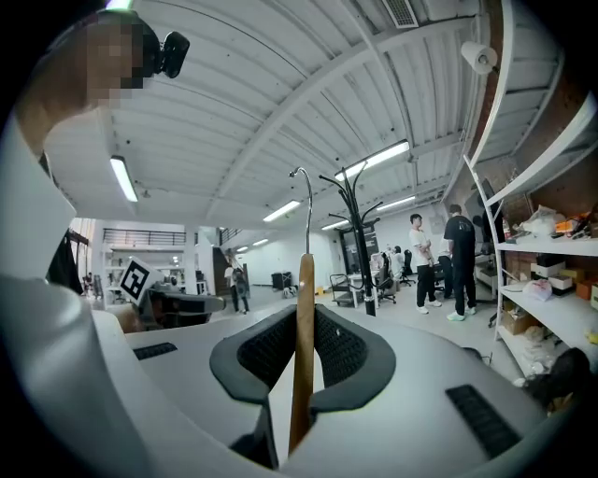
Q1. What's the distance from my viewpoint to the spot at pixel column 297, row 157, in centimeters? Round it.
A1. approximately 210 cm

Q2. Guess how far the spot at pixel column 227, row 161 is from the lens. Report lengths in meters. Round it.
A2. approximately 1.87 m

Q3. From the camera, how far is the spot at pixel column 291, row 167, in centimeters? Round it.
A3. approximately 235 cm

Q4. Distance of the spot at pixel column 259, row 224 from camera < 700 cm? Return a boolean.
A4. true

